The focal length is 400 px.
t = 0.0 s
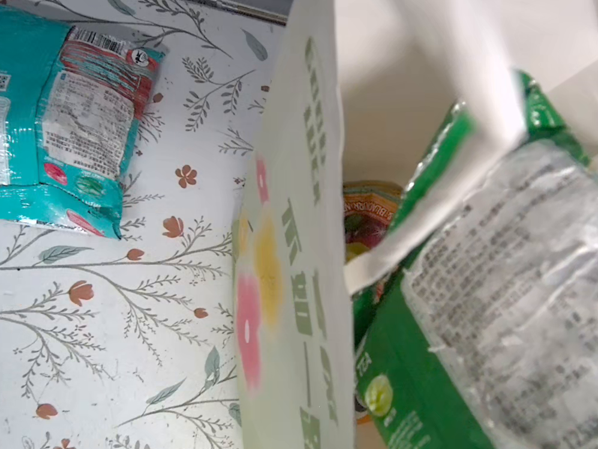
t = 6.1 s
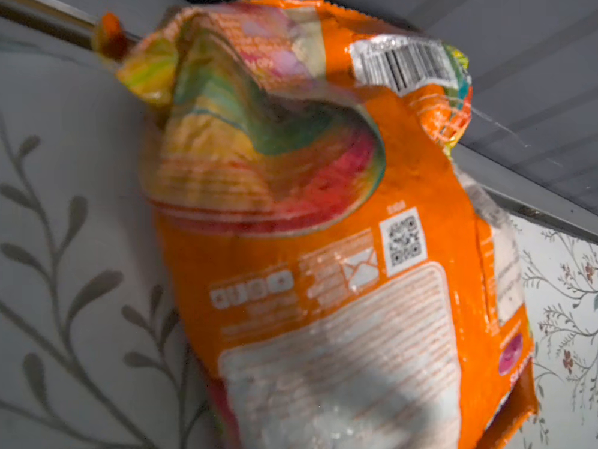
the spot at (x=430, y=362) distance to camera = 3.5 in
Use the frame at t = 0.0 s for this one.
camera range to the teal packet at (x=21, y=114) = 11.0 in
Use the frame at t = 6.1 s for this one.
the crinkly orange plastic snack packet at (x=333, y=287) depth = 3.1 in
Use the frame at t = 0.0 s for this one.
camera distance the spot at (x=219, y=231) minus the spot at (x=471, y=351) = 9.6 in
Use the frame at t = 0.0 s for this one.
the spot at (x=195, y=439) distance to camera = 11.5 in
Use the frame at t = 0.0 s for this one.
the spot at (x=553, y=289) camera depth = 3.1 in
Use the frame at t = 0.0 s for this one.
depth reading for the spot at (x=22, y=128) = 11.0 in
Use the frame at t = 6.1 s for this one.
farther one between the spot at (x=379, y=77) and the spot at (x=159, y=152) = The spot at (x=379, y=77)
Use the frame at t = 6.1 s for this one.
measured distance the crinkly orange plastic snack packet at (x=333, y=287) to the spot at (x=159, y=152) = 1.6 in
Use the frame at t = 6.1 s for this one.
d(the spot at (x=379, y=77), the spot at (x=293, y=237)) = 2.5 in
